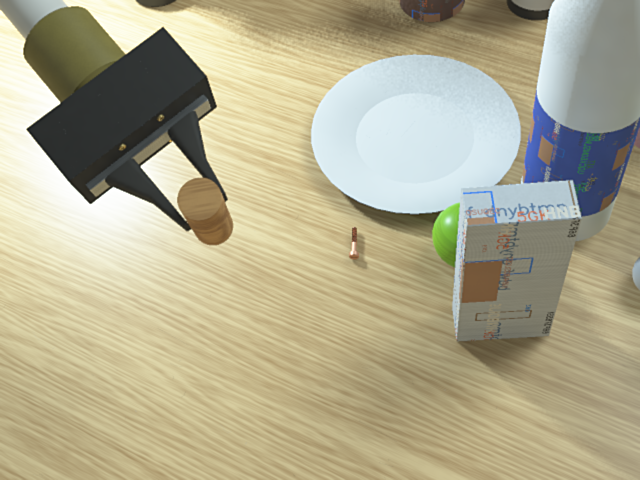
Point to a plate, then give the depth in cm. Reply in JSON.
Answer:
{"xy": [415, 133], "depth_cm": 89.4}

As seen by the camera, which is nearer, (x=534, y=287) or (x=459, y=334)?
(x=534, y=287)

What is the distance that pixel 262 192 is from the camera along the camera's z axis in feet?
2.87

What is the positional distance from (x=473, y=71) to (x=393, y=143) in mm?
123

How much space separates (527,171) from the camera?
2.552 feet

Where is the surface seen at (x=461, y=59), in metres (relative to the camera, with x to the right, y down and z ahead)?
(0.156, -0.200, 0.952)

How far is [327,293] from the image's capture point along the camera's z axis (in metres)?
0.80

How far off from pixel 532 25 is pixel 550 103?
32.2 cm

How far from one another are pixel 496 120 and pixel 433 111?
0.07 metres

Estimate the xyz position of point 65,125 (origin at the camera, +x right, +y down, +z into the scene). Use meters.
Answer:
(-0.177, -0.080, 0.600)

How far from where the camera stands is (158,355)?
2.562 ft

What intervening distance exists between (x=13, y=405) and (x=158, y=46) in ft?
1.18

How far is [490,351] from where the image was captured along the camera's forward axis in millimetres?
753

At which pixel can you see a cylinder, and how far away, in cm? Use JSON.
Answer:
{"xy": [205, 211], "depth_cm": 57.5}

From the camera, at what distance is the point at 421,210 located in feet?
2.70

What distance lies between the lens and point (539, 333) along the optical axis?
2.466 feet

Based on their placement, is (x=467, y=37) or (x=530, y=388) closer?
(x=530, y=388)

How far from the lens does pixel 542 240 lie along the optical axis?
0.63 m

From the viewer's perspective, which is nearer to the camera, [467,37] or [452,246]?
[452,246]
